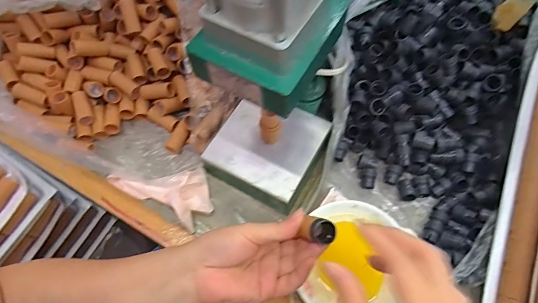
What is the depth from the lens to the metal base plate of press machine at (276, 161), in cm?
43.9
